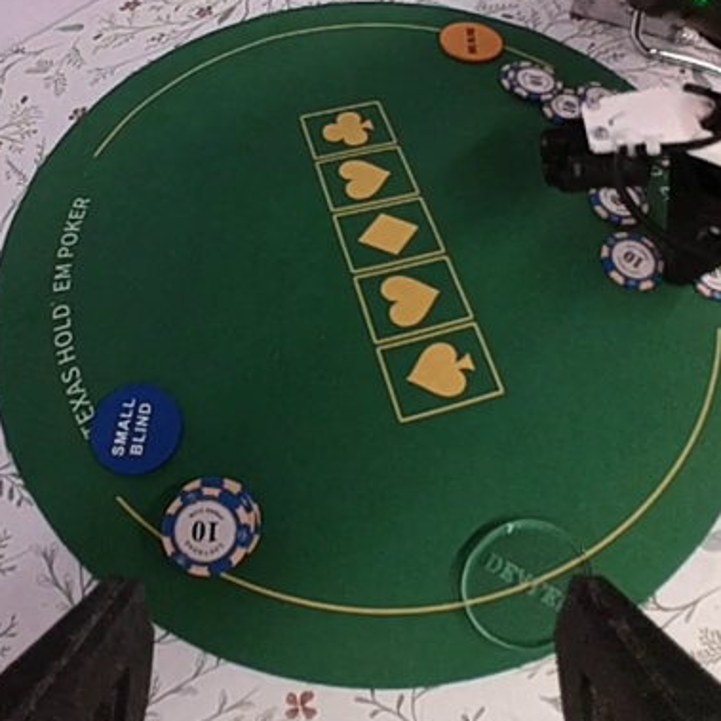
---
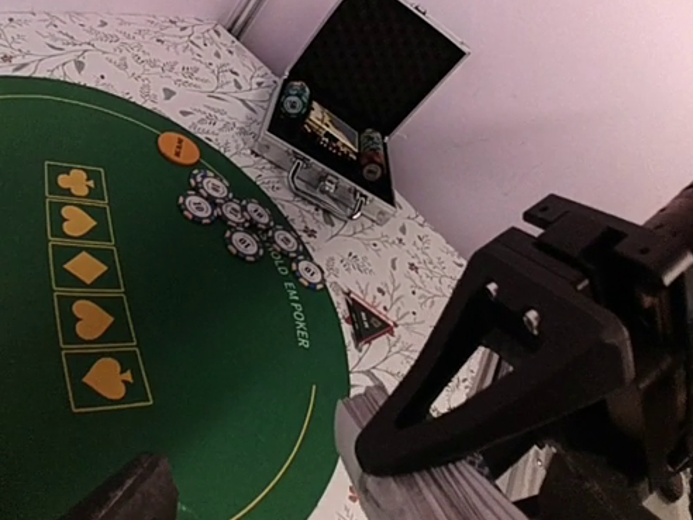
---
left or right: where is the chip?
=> left
